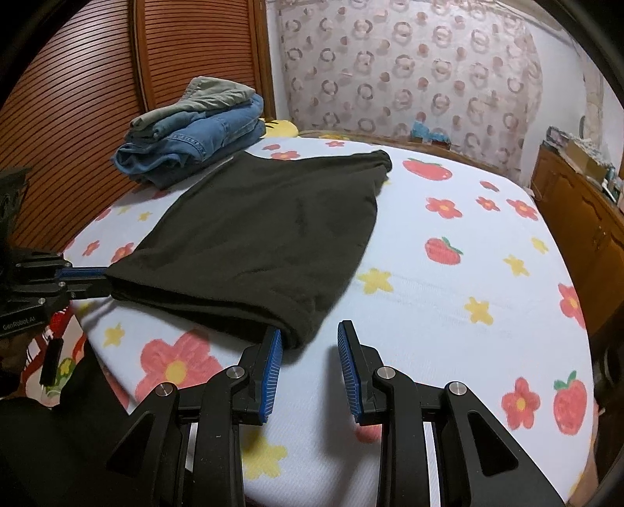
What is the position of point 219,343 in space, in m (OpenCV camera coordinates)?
(-0.058, 0.050, 0.143)

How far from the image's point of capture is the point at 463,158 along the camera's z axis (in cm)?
110.1

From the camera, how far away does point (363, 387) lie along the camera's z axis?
0.241 ft

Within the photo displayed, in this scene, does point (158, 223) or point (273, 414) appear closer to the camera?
point (273, 414)

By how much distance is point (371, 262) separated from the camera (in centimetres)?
18.6

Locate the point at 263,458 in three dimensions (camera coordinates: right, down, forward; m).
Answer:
(-0.023, 0.097, 0.093)

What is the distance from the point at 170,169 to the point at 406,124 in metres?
1.979

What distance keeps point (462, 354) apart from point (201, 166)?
42.9 cm

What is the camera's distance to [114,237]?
0.249 m

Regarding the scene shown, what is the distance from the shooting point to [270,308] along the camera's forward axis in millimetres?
134

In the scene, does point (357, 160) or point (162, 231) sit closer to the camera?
point (162, 231)

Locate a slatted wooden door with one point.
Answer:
(78,98)

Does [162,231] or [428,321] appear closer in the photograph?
[428,321]

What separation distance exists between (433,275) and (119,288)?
0.259m

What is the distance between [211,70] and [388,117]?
1.482m

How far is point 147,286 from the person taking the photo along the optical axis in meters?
0.160

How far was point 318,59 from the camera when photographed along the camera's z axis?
155.4 centimetres

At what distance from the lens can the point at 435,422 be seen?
0.210 ft
